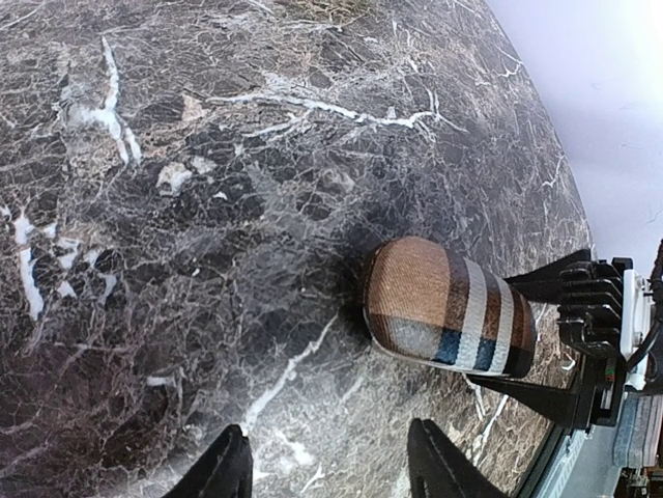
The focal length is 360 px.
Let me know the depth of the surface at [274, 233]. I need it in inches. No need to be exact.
about 6 in
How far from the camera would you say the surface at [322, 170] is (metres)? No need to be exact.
about 0.18 m
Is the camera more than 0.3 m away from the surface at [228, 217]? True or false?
false
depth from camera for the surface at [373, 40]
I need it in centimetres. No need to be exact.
about 24 cm
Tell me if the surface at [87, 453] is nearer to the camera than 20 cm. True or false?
true
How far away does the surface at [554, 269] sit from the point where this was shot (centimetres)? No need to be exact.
about 20 cm
